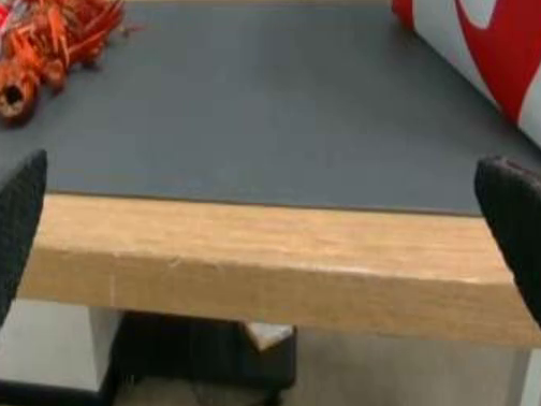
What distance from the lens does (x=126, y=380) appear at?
1194 millimetres

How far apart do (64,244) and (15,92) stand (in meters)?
0.128

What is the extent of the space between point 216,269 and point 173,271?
18 millimetres

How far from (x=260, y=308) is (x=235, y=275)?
0.014 metres

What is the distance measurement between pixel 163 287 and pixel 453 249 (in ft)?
0.372

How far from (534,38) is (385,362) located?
1081mm

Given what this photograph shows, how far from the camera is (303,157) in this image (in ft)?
0.891

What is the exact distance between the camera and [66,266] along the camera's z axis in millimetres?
211

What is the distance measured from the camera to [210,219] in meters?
0.226

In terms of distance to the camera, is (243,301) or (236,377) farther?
(236,377)

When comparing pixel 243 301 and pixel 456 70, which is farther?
pixel 456 70

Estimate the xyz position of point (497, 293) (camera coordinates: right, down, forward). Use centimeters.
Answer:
(7.9, 2.4, 19.6)

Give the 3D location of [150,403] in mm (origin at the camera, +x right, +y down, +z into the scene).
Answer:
(-267, 330, 1154)

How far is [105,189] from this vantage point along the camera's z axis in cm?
24.5

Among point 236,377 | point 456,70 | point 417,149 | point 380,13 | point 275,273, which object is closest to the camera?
point 275,273

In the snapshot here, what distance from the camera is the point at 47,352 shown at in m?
1.087

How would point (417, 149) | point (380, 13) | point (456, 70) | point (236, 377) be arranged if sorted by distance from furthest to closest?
point (236, 377) → point (380, 13) → point (456, 70) → point (417, 149)

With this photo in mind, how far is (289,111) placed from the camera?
0.319 meters

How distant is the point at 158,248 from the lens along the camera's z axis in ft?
0.686

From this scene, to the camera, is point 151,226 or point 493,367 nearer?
point 151,226

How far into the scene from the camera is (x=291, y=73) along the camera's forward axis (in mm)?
378

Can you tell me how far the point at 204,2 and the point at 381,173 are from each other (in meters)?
0.382

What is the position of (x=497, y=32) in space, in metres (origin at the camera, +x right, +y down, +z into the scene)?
(0.124, -0.071, 0.296)
